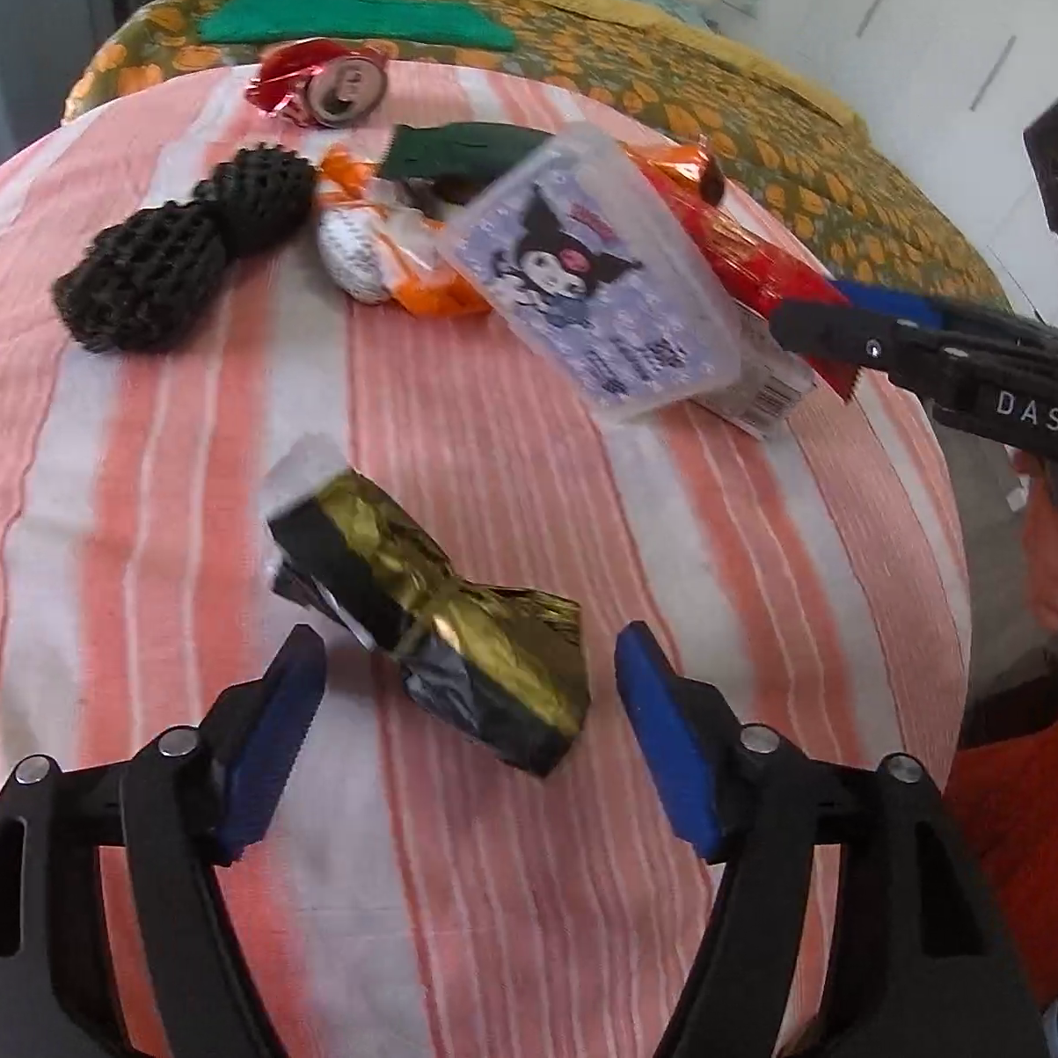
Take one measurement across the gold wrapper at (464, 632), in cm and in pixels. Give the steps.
Real size ≈ 7.3 cm
Edge pixels: (284, 514), (586, 712)
Apparent size = √((586 - 284)² + (712 - 514)²) = 361 px
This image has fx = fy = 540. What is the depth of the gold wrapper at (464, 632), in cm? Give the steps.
Depth = focal length · real size / apparent size = 540 · 7.3 / 361 = 10.9 cm
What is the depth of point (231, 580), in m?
0.133
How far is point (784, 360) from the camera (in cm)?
17.1
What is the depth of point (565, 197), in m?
0.124
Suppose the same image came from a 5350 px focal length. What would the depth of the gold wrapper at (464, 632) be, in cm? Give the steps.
Depth = focal length · real size / apparent size = 5350 · 7.3 / 361 = 108.2 cm
